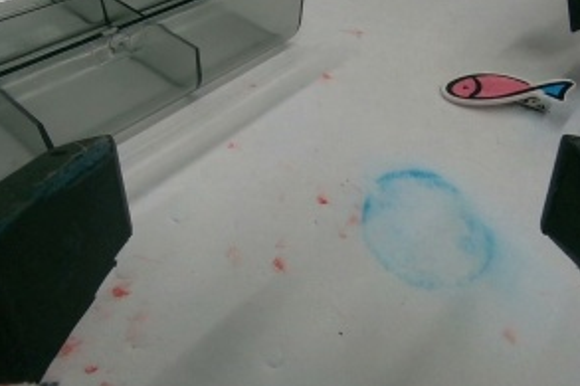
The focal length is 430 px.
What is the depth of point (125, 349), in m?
0.112
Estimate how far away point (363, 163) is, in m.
0.165
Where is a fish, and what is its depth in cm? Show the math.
Position in the image: (487, 88)
Edge pixels: (442, 90), (569, 90)
Size in pixels = 569 − 442 = 127 px
Actual size ≈ 5.5 cm
Distance = focal length × actual size ÷ size in pixels = 430 × 5.5 ÷ 127 = 18.6 cm
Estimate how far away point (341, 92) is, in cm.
19.1
